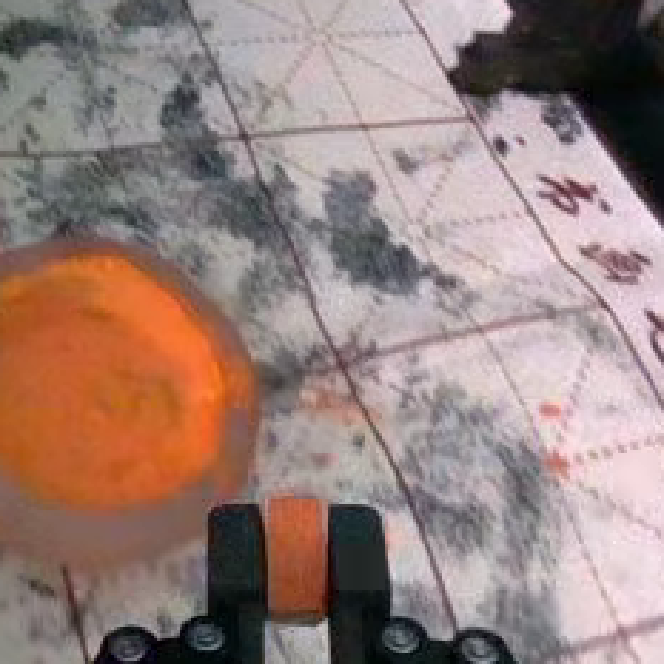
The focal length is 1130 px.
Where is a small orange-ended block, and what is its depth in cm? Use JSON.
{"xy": [294, 520], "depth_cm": 16.2}
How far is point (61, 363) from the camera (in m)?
0.319
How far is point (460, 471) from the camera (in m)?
0.332
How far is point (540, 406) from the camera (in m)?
0.352
